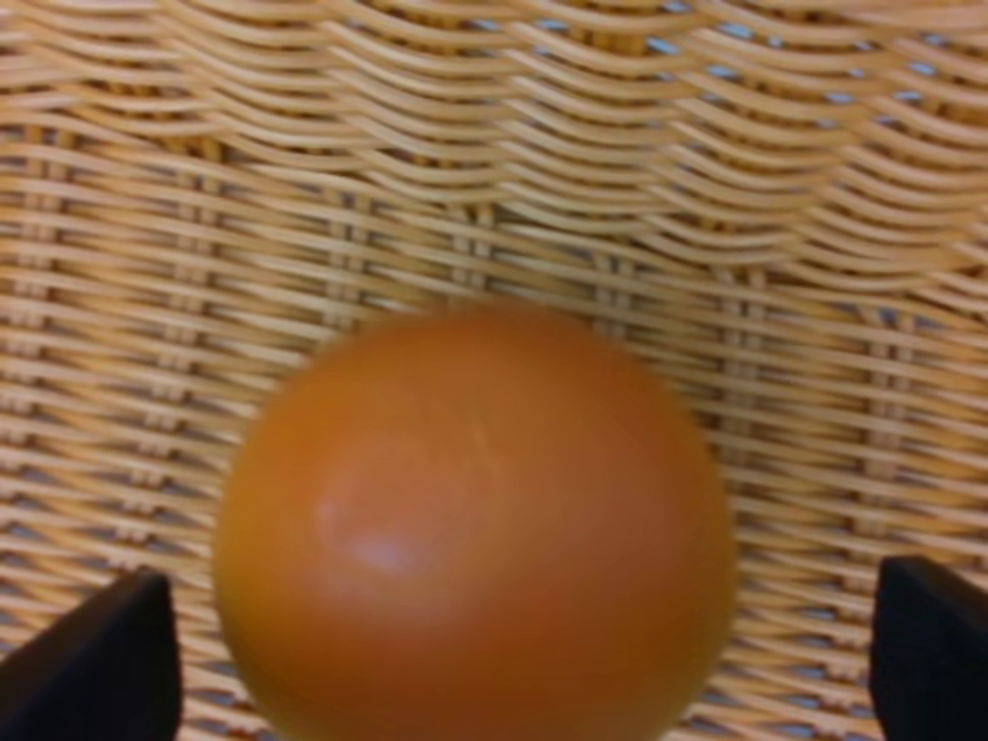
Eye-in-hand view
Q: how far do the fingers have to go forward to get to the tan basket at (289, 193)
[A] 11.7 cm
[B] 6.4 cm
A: [B]
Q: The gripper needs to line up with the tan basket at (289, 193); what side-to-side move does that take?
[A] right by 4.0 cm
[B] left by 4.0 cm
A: [B]
